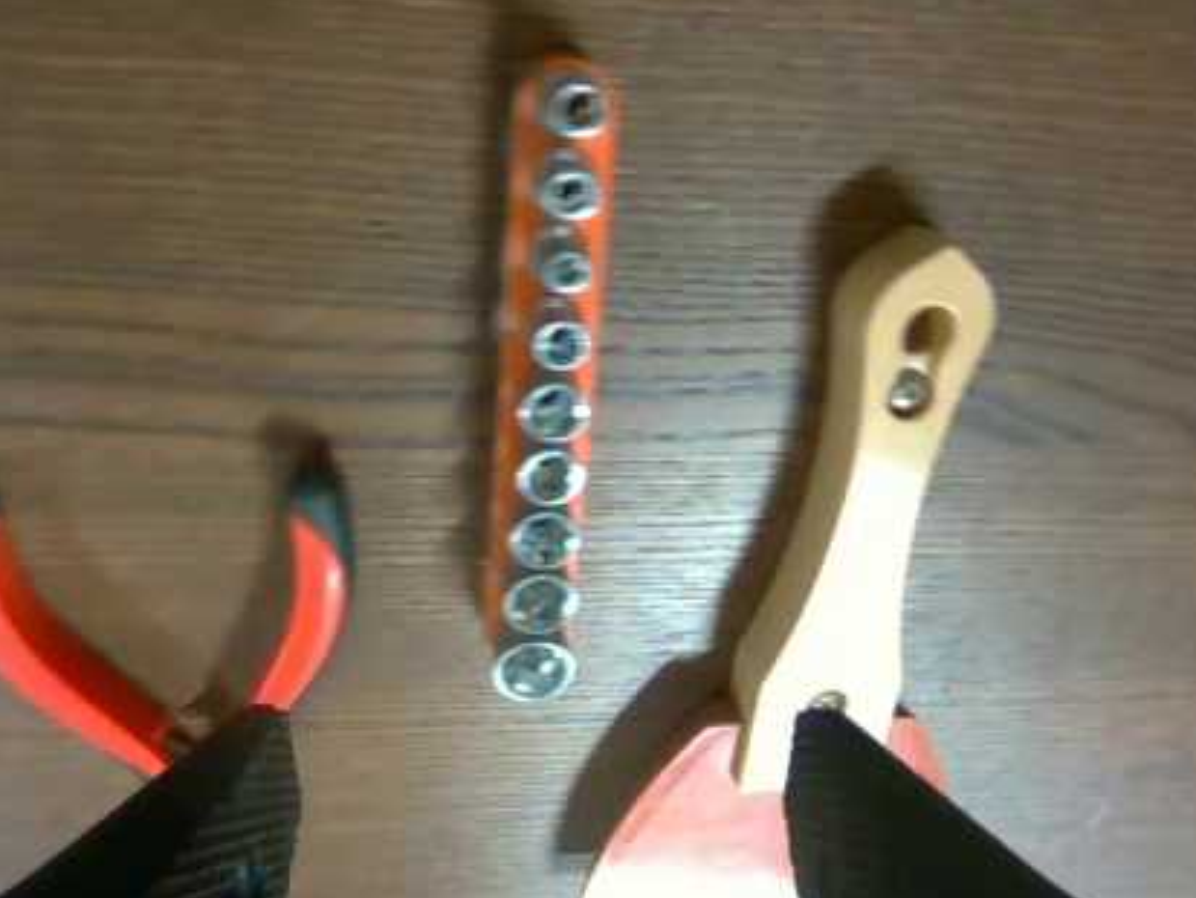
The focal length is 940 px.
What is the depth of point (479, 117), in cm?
16.4
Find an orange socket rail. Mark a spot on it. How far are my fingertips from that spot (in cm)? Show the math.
Where the fingertips would meet: pixel (534, 756), depth ≈ 9.5 cm
Orange socket rail: pixel (566, 108), depth ≈ 15.4 cm
Ahead = object depth − fingertip depth = 15.4 − 9.5 = 5.9 cm
Right of the fingertips ≈ 0.5 cm
Down from the fingertips ≈ -8.5 cm
Total distance = √(ahead² + right² + down²) = √(5.9² + 0.5² + (-8.5)²) = 10.4 cm
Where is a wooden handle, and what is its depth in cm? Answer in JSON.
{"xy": [913, 299], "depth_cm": 17.1}
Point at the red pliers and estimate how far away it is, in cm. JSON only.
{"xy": [27, 644], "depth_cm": 18.1}
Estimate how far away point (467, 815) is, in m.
0.231
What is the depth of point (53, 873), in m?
0.061
